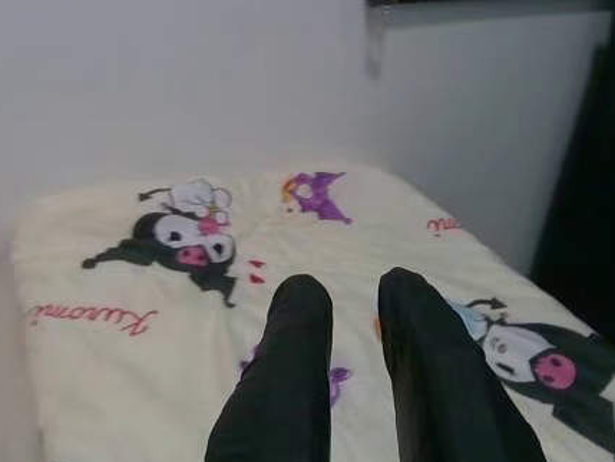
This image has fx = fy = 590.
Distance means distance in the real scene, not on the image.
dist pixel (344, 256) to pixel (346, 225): 7.5 cm
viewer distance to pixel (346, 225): 89.1 cm
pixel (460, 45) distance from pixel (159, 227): 60.0 cm
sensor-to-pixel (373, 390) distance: 60.5 cm
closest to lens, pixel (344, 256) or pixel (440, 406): Pixel (440, 406)
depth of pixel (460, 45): 102.0 cm
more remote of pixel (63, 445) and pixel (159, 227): Pixel (159, 227)
